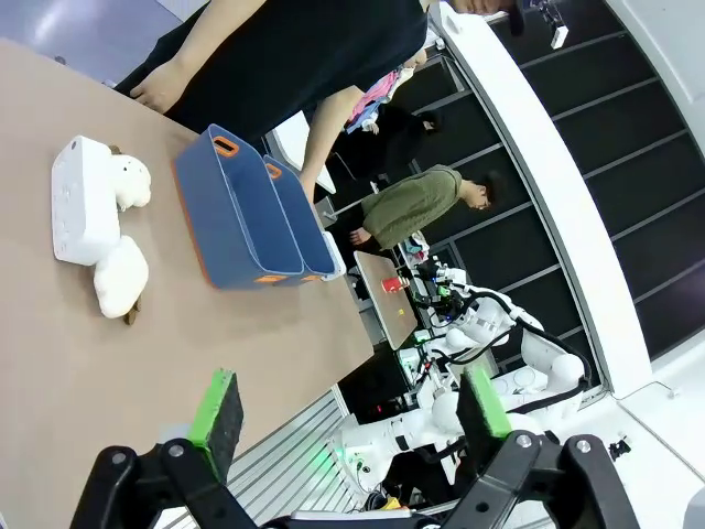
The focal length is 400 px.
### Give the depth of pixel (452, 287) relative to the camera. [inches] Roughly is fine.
51

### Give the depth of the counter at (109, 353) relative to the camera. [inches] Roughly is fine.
15

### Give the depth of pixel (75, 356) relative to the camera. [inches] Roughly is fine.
13

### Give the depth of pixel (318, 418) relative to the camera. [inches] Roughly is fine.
42

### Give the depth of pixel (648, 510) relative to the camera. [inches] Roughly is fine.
93

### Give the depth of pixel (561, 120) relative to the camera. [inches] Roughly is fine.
186

